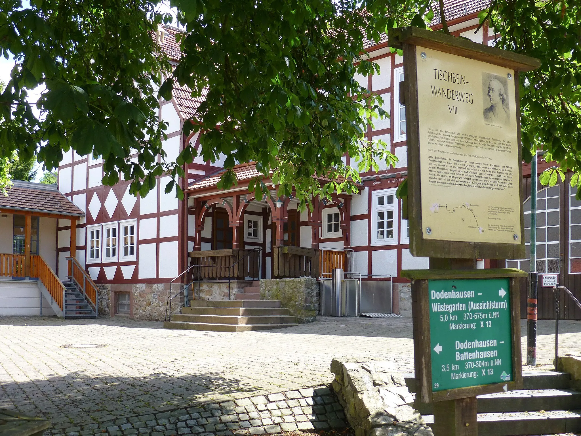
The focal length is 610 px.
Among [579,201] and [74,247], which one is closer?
[579,201]

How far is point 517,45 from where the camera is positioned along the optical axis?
5.61m

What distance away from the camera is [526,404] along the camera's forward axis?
594 centimetres

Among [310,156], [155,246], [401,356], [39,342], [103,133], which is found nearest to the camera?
[103,133]

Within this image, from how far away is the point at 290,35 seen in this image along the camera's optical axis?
5.32m

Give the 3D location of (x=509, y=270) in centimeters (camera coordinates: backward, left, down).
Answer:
(-311, -111, 26)

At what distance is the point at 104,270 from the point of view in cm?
2081

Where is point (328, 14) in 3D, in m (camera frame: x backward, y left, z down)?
(-6.62, -0.41, -2.20)

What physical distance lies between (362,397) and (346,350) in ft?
12.1

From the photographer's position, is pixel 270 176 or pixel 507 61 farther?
pixel 270 176

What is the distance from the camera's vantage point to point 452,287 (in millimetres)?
2965

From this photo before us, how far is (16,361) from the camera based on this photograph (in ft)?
27.7

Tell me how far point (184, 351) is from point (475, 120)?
23.8ft

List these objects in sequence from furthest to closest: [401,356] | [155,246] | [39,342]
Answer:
1. [155,246]
2. [39,342]
3. [401,356]

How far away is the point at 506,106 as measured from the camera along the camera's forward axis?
125 inches

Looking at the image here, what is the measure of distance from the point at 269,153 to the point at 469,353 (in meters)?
2.79

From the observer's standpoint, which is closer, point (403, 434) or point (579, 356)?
point (403, 434)

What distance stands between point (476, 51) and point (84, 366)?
661 centimetres

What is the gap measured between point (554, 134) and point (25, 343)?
30.9 ft

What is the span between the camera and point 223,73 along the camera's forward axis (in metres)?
5.95

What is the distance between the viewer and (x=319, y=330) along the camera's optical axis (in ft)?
40.0

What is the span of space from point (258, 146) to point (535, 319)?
3.93 m

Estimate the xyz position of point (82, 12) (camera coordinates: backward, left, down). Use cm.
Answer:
(-682, 231, -229)
